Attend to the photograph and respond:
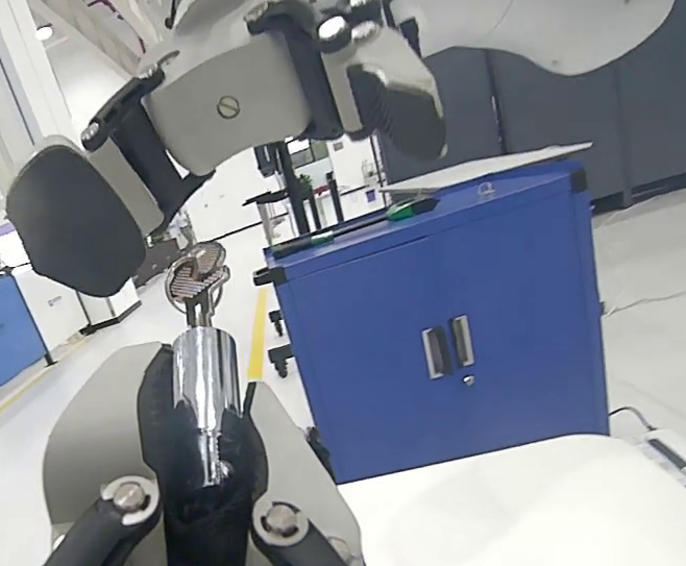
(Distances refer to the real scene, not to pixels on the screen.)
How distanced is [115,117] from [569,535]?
1.534 ft

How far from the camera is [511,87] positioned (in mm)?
4402

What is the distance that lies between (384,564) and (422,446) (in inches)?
29.59

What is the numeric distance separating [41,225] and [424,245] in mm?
970

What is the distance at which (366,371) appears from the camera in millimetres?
1121

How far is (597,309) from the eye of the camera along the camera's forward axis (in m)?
1.205

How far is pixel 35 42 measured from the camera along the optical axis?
5406 millimetres

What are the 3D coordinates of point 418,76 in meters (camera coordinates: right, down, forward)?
(0.019, -0.055, 0.159)

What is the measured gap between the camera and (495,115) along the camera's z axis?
174.87 inches

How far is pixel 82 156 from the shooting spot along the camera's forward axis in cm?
17.8

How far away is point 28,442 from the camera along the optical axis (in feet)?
8.830

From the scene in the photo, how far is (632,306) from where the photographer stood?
103.49 inches

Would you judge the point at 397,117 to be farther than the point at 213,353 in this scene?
Yes

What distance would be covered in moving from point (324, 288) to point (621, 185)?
14.011ft

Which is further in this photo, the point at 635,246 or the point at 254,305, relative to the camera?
the point at 254,305

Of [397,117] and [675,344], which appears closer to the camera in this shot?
[397,117]

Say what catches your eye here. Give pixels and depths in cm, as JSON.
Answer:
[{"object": "chrome cylinder", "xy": [203, 387], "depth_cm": 12.3}]

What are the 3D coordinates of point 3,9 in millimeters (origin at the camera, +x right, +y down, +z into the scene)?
(-3456, -2926, 5011)
